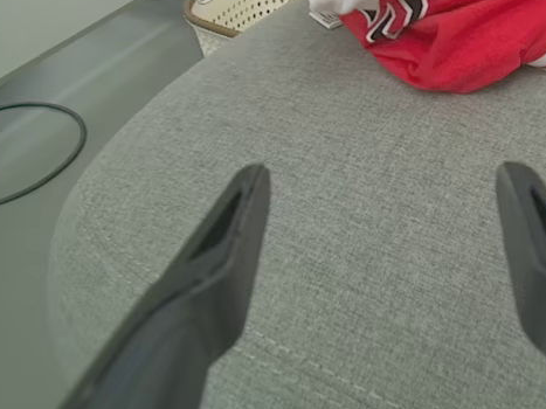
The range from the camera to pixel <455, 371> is 189 millimeters.
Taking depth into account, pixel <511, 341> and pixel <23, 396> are 498 millimeters apart.
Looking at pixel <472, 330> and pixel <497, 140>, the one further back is pixel <497, 140>.
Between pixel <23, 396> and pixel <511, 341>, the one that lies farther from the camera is pixel <23, 396>.
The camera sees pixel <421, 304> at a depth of 204 millimeters.
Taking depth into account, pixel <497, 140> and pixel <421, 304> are 80 millimeters apart.
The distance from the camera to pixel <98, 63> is 964 millimeters.
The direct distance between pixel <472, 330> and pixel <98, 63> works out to 888 millimeters.
